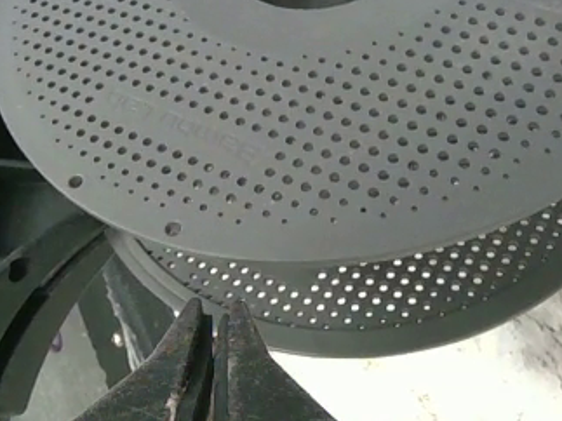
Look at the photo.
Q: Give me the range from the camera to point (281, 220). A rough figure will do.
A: ~15 centimeters
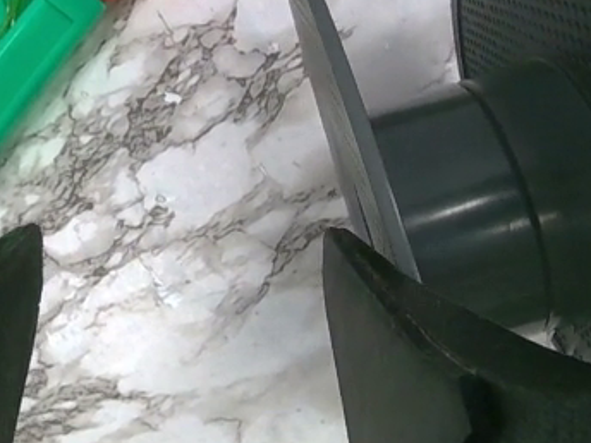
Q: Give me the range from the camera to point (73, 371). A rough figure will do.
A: ~33 centimeters
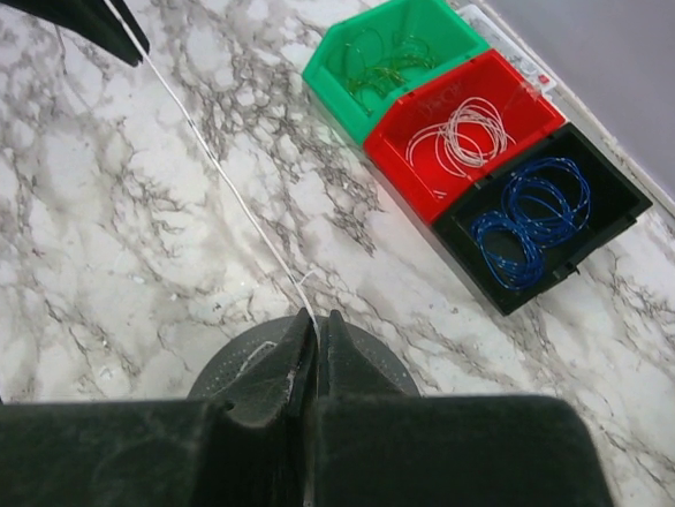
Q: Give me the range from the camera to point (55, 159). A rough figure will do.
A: ~52 centimeters
